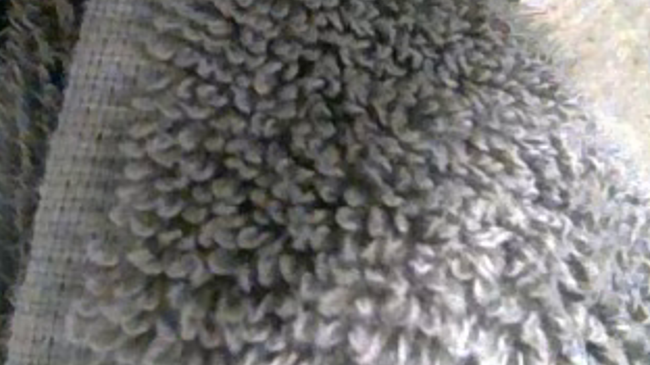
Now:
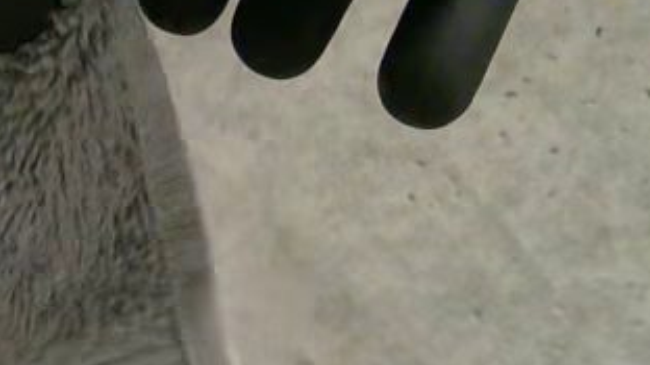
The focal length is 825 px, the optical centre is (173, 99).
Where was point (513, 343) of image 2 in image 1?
out of view
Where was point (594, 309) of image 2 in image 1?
out of view
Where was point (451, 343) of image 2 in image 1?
out of view
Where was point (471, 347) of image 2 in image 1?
out of view
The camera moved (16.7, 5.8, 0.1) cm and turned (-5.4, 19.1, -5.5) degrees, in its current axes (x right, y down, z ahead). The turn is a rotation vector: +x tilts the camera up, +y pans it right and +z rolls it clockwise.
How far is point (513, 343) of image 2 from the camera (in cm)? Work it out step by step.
Same point in image 1: out of view, so can't triangulate
Depth ≈ 61.1 cm
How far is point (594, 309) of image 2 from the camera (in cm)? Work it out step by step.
Same point in image 1: out of view, so can't triangulate
Depth ≈ 59.3 cm
